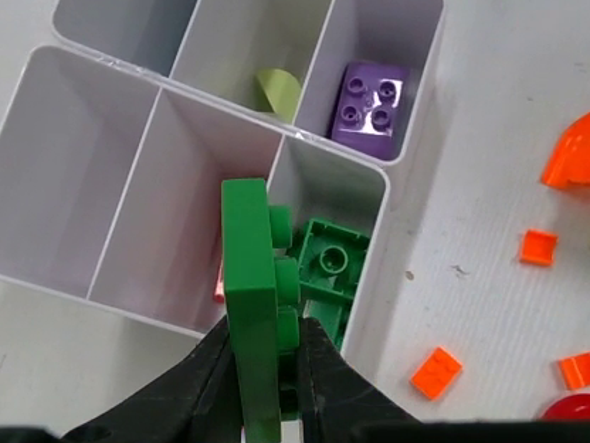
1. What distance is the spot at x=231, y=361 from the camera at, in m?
0.110 metres
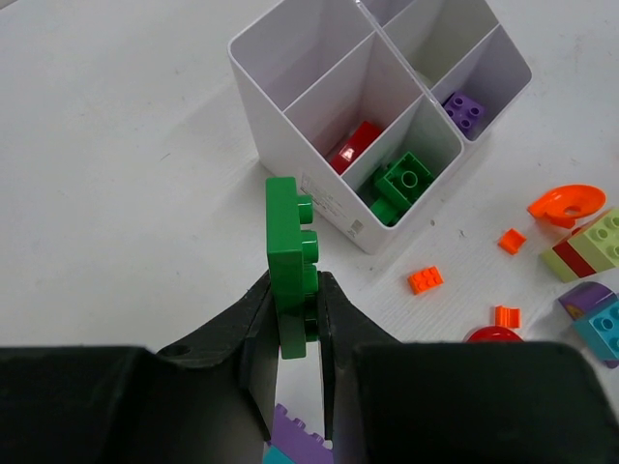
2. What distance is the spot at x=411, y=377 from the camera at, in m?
0.032 metres
